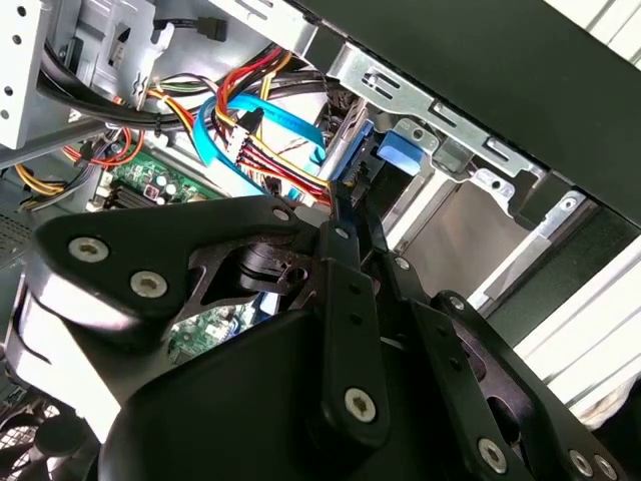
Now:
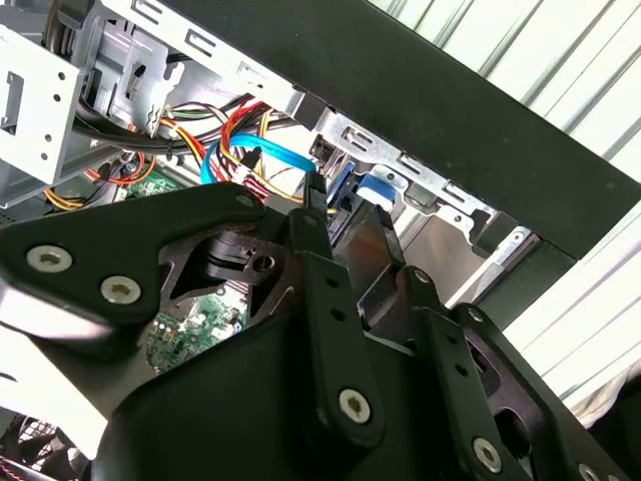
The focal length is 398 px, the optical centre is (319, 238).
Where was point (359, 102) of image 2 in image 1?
[385, 34]
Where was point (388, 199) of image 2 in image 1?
[414, 161]
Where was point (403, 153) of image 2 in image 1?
[436, 101]
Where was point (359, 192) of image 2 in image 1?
[379, 154]
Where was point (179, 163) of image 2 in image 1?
[170, 144]
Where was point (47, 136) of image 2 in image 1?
[8, 89]
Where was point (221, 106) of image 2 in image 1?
[217, 80]
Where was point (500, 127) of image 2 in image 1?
[558, 63]
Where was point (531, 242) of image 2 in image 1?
[586, 209]
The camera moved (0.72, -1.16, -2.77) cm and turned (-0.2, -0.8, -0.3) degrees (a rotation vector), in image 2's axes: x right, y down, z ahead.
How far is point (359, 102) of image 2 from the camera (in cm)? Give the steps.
In image 1: (385, 34)
Lens distortion: small
Without the rotation = (385, 34) rotated by (0.2, 0.8, 0.3) degrees = (392, 32)
Disparity in y = 32 - 102 = -70 px
Pixels from centre = 32 - 238 = -206 px
Depth = (focal length * move down - pixels from centre * move ahead) / disparity = (398 * (-1.16) - (-206) * (-2.77)) / (-70) = (-461.68 - 570.62) / (-70) = -1032.3 / (-70) = 14.7 cm
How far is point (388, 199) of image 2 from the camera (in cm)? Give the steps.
In image 1: (414, 161)
Lens distortion: small
Without the rotation = (414, 161) rotated by (0.2, 0.8, 0.3) degrees = (420, 160)
Disparity in y = 160 - 199 = -39 px
Pixels from centre = 160 - 238 = -78 px
Depth = (focal length * move down - pixels from centre * move ahead) / disparity = (398 * (-1.16) - (-78) * (-2.77)) / (-39) = (-461.68 - 216.06) / (-39) = -677.74 / (-39) = 17.4 cm
